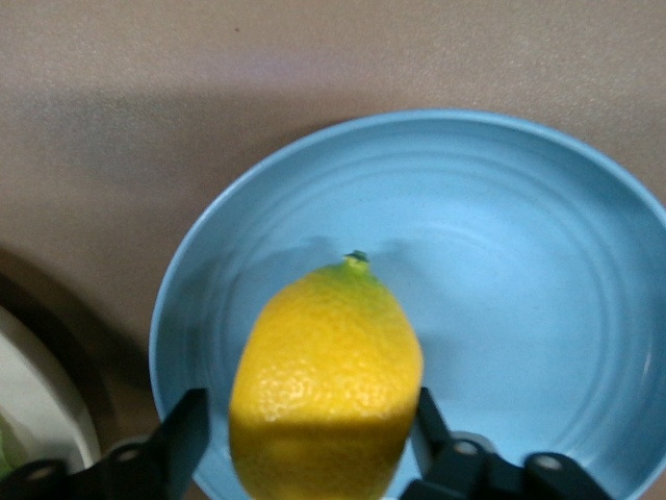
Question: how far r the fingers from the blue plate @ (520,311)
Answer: 0.089 metres

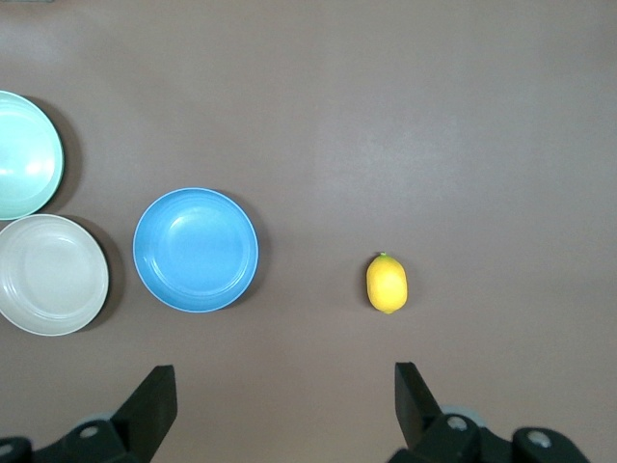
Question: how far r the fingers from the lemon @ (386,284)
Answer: 0.396 metres

